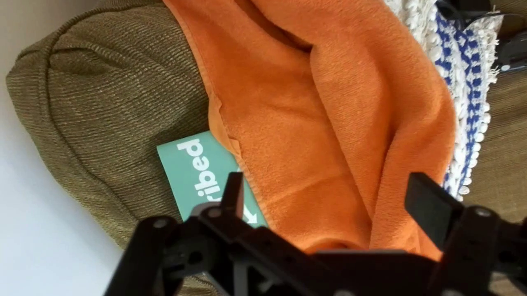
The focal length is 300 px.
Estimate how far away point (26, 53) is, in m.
0.307
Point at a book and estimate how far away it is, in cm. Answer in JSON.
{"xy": [198, 163], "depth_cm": 33.6}
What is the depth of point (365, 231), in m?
0.328
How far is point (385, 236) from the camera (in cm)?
30.0
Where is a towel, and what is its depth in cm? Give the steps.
Pixel: (332, 121)
Endpoints: (210, 129), (455, 129)
Size in the image = 455 - 210 = 245 px
Physical size ≈ 23.9 cm
Distance from the camera = focal length * physical size / size in the image = 300 * 23.9 / 245 = 29.3 cm
